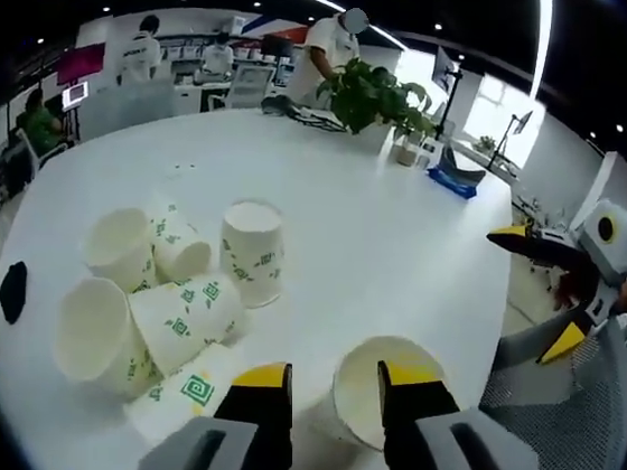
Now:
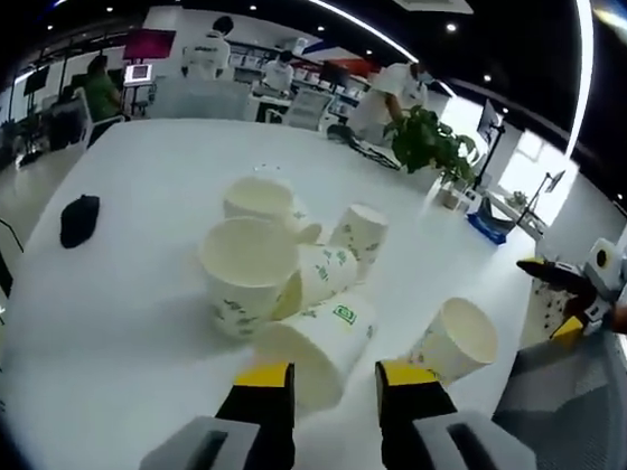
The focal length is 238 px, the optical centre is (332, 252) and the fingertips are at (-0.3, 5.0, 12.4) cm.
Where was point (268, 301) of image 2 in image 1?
[118, 381]
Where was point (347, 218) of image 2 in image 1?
[224, 231]
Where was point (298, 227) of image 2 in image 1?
[172, 255]
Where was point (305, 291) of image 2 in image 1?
[156, 359]
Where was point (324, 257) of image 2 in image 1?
[181, 304]
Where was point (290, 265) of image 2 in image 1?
[115, 340]
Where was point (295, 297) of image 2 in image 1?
[149, 366]
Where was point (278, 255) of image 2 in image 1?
[109, 326]
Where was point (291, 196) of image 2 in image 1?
[152, 221]
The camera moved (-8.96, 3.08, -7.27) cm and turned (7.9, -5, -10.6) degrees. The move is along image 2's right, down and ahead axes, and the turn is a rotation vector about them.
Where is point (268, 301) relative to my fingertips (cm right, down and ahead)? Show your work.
Same point in image 1: (118, 381)
Lens distortion: too large to triangulate
Estimated depth ~ 15.3 cm
Right of the camera ~ -4.4 cm
Down from the camera ~ 3.3 cm
Offset = (right, down, depth) - fingertips = (-4.4, 3.3, 15.3) - (-0.3, 5.0, 12.4) = (-4.1, -1.7, 2.9) cm
Between the fingers? no
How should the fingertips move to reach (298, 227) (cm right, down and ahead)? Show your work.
Same point in image 1: (172, 255)
Lens distortion: too large to triangulate
Estimated depth ~ 26.3 cm
Right of the camera = (x - centre x) * depth / focal length = (298 - 332) * 26.3 / 238 = -3.8 cm
Down from the camera = (y - centre y) * depth / focal length = (227 - 252) * 26.3 / 238 = -2.8 cm
Offset = (right, down, depth) - fingertips = (-3.8, -2.8, 26.3) - (-0.3, 5.0, 12.4) = (-3.5, -7.8, 13.9) cm
Between the fingers? no
